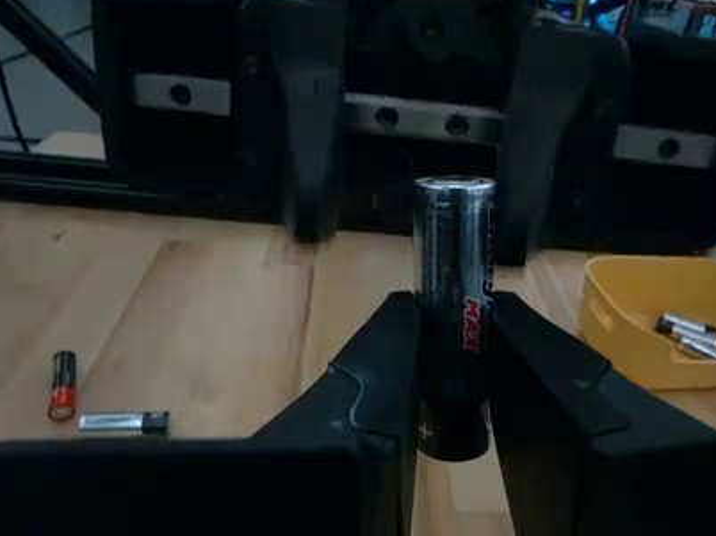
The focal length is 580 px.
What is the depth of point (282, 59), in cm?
14.1
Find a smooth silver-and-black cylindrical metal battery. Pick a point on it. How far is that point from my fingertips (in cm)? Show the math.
Where the fingertips would meet: pixel (445, 317), depth ~ 10.9 cm
Smooth silver-and-black cylindrical metal battery: pixel (455, 280), depth ~ 9.7 cm
Ahead = object depth - fingertip depth = 9.7 - 10.9 = -1.2 cm
Right of the fingertips ~ 0.0 cm
Down from the fingertips ~ -0.8 cm
Straight-line distance = sqrt(ahead**2 + right**2 + down**2) = sqrt((-1.2)**2 + 0.0**2 + (-0.8)**2) = 1.4 cm
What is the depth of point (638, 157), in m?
0.17
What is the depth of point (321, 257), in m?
0.54
